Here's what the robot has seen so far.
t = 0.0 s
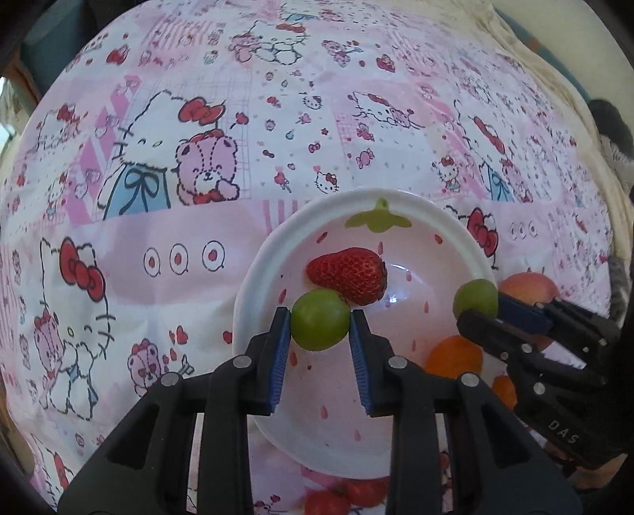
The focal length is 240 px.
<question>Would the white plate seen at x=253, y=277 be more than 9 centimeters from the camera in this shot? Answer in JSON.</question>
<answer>{"estimate": true}</answer>
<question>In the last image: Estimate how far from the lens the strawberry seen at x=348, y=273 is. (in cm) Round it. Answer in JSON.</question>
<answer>{"estimate_cm": 14}</answer>
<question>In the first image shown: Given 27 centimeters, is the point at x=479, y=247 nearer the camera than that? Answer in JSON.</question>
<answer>{"estimate": true}</answer>
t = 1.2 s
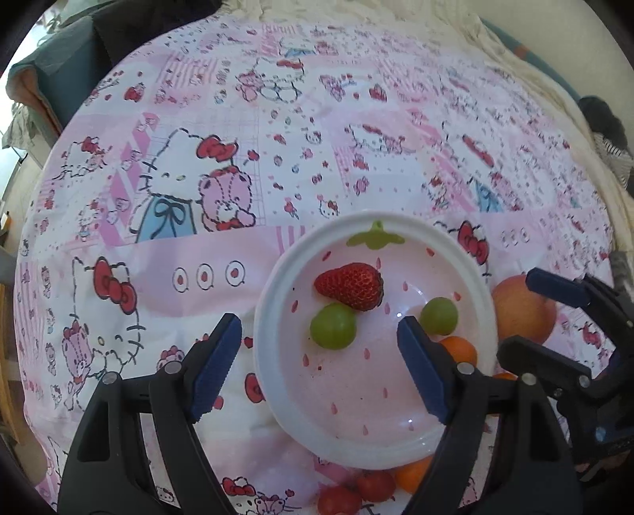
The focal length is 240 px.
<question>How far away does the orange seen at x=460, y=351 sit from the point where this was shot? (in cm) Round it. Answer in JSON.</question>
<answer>{"estimate_cm": 15}</answer>
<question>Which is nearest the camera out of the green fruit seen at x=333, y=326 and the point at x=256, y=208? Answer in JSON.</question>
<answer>{"estimate": "green fruit seen at x=333, y=326"}</answer>
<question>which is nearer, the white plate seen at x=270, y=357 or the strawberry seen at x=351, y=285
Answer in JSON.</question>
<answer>{"estimate": "white plate"}</answer>
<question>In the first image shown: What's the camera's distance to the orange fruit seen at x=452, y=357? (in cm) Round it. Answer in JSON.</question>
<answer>{"estimate_cm": 13}</answer>
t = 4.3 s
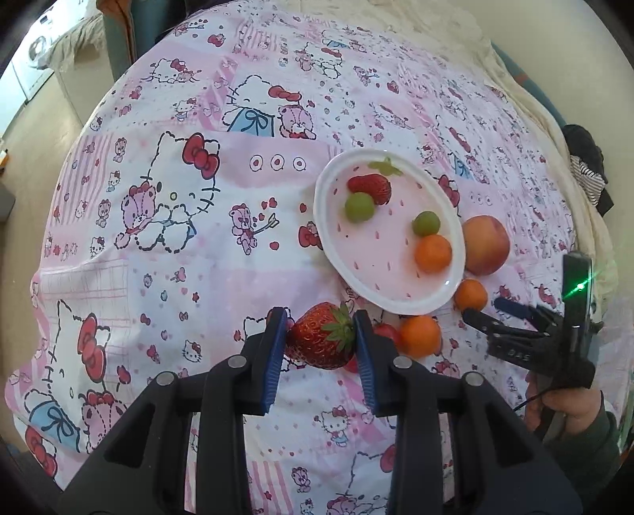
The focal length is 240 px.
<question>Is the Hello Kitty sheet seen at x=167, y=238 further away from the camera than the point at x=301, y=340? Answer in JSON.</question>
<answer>{"estimate": true}</answer>
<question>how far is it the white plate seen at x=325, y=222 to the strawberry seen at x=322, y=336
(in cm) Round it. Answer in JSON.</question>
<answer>{"estimate_cm": 14}</answer>
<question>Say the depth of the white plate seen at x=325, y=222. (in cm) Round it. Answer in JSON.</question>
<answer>{"estimate_cm": 23}</answer>
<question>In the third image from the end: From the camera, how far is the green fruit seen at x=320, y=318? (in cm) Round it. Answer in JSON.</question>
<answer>{"estimate_cm": 11}</answer>
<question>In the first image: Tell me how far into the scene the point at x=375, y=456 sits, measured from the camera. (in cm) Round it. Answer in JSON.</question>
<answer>{"estimate_cm": 12}</answer>
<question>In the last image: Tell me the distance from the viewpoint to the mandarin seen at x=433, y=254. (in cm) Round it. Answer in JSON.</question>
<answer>{"estimate_cm": 24}</answer>
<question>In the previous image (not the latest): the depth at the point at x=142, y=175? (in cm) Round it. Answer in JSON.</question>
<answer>{"estimate_cm": 17}</answer>
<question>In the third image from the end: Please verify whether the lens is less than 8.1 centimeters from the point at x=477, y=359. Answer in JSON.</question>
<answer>{"estimate": false}</answer>
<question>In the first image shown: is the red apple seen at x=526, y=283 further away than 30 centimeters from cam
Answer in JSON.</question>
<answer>{"estimate": false}</answer>
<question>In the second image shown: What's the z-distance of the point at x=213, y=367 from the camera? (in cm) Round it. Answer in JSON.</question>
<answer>{"estimate_cm": 8}</answer>
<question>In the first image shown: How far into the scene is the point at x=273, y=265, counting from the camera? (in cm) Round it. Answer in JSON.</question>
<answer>{"estimate_cm": 14}</answer>
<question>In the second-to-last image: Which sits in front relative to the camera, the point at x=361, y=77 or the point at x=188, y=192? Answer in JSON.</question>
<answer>{"estimate": "point at x=188, y=192"}</answer>
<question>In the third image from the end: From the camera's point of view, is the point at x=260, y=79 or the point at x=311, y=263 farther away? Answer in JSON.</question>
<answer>{"estimate": "point at x=260, y=79"}</answer>
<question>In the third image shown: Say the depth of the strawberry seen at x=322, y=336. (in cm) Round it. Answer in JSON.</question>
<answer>{"estimate_cm": 10}</answer>
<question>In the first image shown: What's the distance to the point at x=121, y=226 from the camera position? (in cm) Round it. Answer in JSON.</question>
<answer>{"estimate_cm": 12}</answer>
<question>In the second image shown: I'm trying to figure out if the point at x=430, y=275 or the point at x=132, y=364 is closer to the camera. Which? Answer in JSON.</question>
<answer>{"estimate": "point at x=132, y=364"}</answer>
